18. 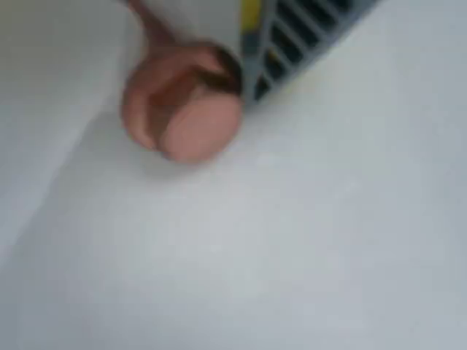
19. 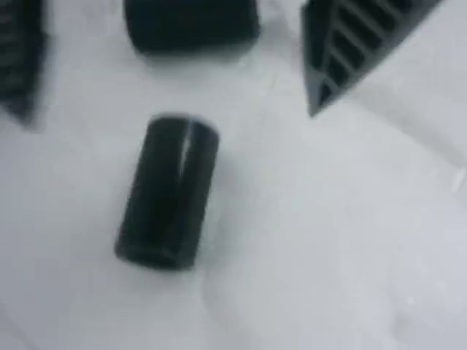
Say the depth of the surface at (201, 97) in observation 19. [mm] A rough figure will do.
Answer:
158 millimetres
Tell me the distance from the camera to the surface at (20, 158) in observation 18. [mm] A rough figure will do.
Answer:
115 millimetres
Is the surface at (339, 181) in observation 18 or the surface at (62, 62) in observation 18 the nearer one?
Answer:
The surface at (62, 62) in observation 18
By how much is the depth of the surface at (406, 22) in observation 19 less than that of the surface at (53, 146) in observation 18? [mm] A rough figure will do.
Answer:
54 millimetres
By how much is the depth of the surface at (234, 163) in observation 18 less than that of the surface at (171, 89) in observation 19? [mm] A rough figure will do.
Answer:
21 millimetres
